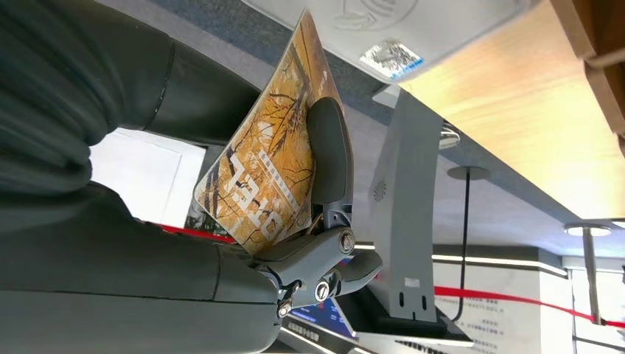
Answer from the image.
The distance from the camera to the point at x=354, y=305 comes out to 114.3 centimeters.
